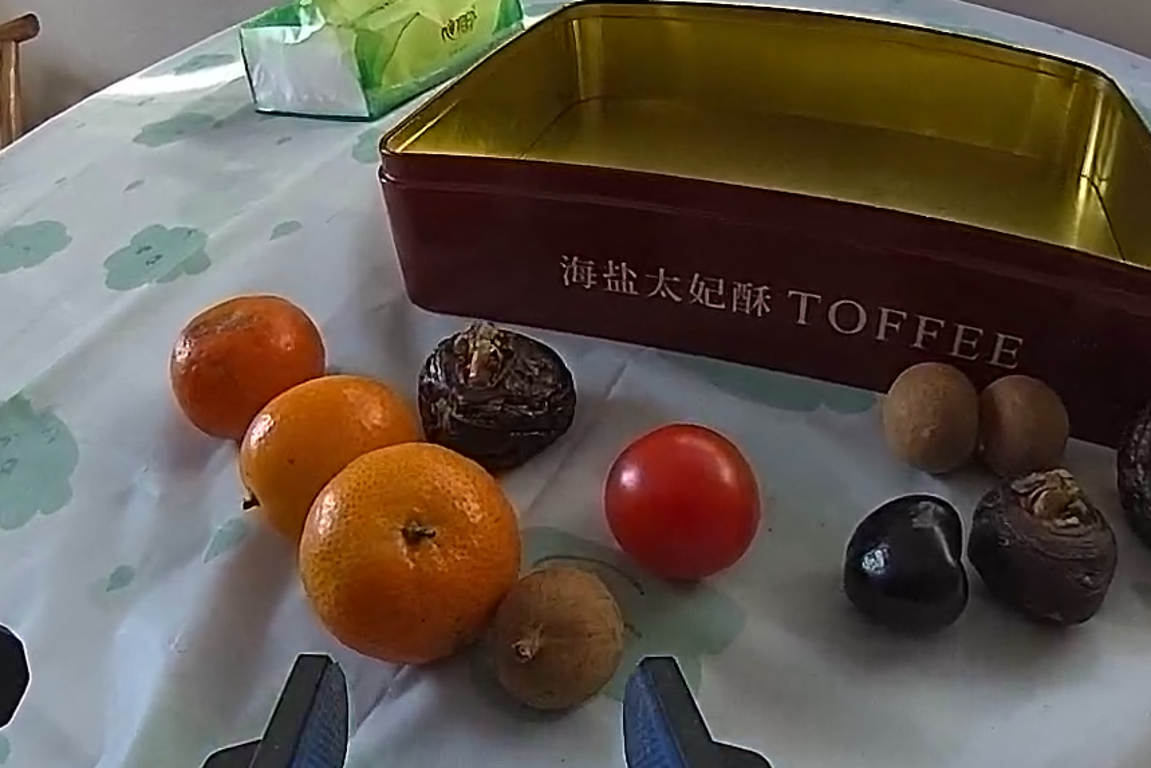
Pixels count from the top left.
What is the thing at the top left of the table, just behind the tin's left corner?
A green pack of tissues
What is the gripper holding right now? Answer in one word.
Nothing
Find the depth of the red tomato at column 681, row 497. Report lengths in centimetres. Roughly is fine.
15 cm
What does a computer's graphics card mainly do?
Renders images for the display
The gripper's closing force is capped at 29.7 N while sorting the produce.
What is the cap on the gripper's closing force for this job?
The gripper's closing force is capped at 29.7 N.
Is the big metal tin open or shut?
Open, with no lid on
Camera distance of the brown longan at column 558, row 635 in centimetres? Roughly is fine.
14 cm
